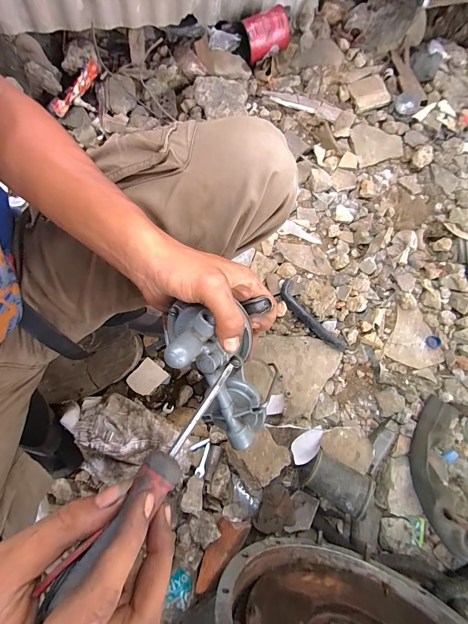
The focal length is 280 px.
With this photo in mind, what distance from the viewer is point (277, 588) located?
391mm

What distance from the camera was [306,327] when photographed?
26.14 inches

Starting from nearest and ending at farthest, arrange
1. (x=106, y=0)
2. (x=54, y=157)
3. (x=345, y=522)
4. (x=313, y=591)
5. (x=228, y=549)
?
(x=54, y=157) < (x=313, y=591) < (x=228, y=549) < (x=345, y=522) < (x=106, y=0)

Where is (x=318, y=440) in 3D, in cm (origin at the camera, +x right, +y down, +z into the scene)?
(17.3, 26.3, 57.5)

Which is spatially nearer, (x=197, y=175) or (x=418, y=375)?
(x=197, y=175)

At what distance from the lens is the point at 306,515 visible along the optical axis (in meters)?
0.554

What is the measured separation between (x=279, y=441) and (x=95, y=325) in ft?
1.430

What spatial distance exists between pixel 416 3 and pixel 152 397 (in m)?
1.166

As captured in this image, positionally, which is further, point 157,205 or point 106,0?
point 106,0

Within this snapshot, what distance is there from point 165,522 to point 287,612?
13.31 inches

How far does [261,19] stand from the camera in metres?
0.711

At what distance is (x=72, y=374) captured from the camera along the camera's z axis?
0.545m

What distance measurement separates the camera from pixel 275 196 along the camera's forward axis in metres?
0.253

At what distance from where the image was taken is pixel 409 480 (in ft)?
1.856

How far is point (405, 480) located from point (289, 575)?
30.4cm

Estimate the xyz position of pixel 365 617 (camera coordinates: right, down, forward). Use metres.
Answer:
(0.180, 0.417, 0.384)

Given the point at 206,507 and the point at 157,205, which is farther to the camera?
the point at 206,507

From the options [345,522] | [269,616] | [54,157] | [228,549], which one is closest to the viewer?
[54,157]

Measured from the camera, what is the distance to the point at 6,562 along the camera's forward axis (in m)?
0.136

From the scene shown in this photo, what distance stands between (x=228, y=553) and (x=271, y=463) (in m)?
0.165

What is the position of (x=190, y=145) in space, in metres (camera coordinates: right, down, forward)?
(-0.039, -0.150, 0.252)

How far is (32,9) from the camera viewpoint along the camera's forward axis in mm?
605

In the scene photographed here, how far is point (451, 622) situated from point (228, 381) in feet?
1.597
